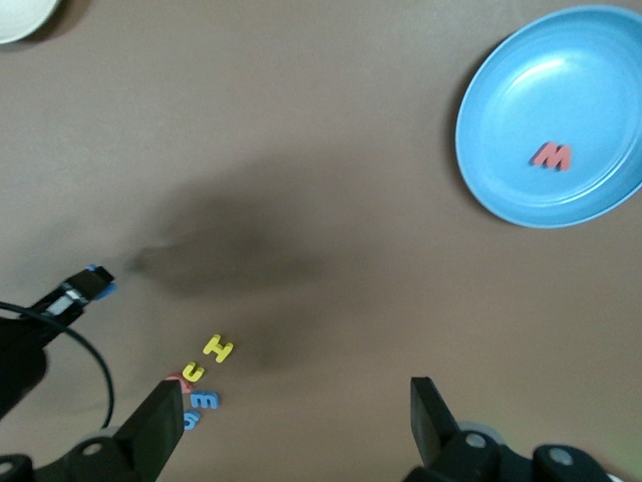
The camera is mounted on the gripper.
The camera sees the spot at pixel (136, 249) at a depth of 47.2cm.
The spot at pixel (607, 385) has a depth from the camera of 48.4cm.
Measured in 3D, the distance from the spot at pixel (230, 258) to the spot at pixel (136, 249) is 11.7cm.
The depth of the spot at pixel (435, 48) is 36.7cm.
